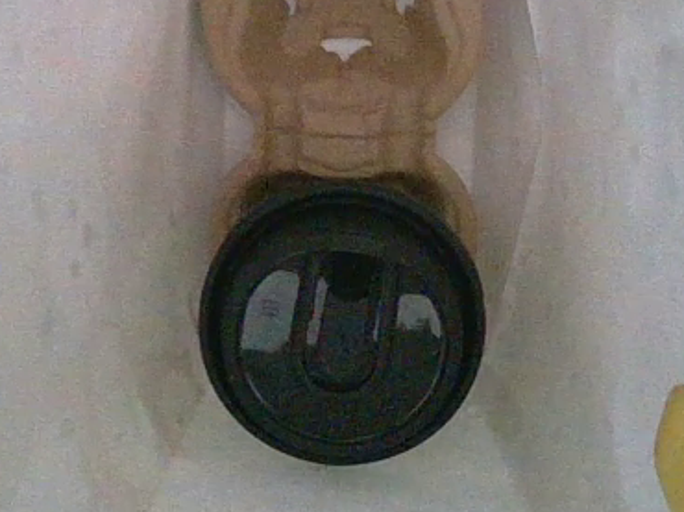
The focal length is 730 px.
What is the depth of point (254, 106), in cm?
29.0
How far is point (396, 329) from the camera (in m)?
0.213
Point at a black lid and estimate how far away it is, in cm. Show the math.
Pixel: (341, 315)
Endpoints: (200, 323), (483, 323)
Apparent size = 483 - 200 = 283 px
Actual size ≈ 8.4 cm
Depth = focal length × actual size / apparent size = 730 × 8.4 / 283 = 21.7 cm
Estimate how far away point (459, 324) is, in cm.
21.3
